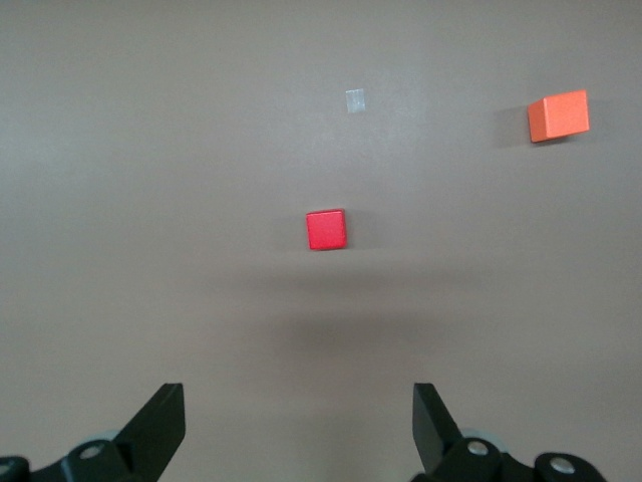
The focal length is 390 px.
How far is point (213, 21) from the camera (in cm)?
53.5
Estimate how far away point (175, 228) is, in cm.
58.3
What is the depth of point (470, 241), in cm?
54.3
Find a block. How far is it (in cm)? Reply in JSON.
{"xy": [558, 115], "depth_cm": 46.9}
